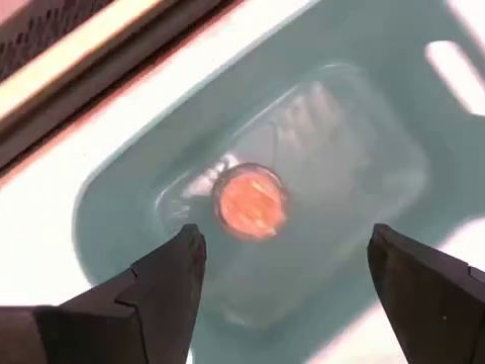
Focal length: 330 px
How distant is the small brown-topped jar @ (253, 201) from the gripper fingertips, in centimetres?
4.3
